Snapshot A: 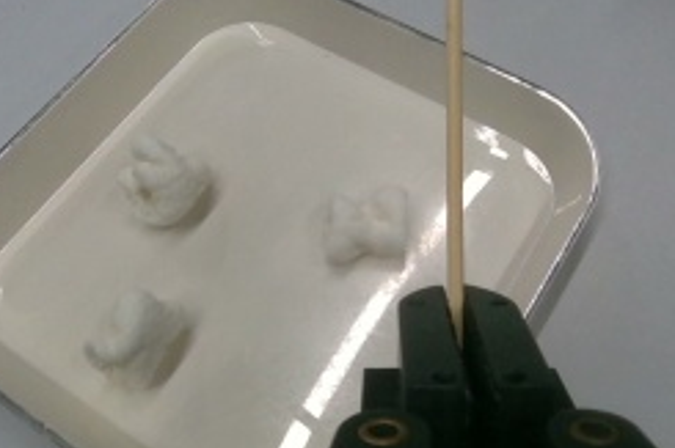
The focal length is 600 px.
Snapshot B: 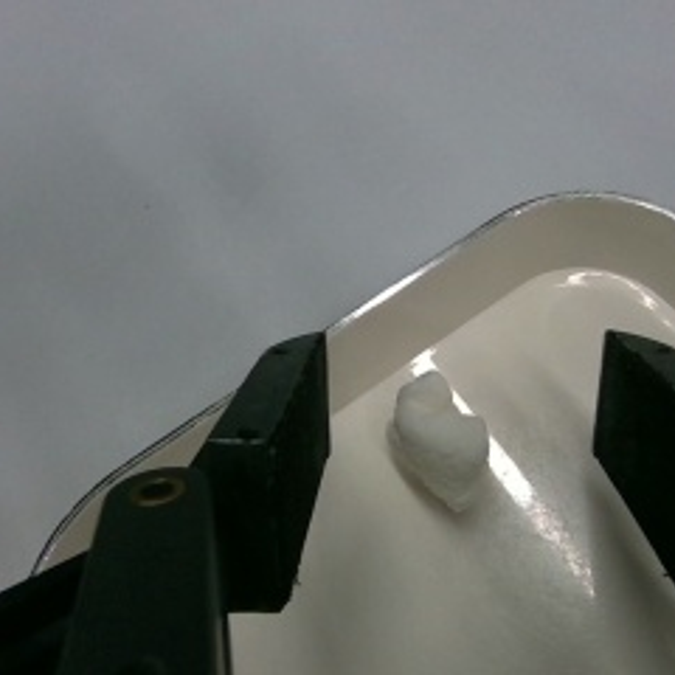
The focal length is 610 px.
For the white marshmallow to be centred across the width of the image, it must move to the left.
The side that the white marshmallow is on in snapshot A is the left.
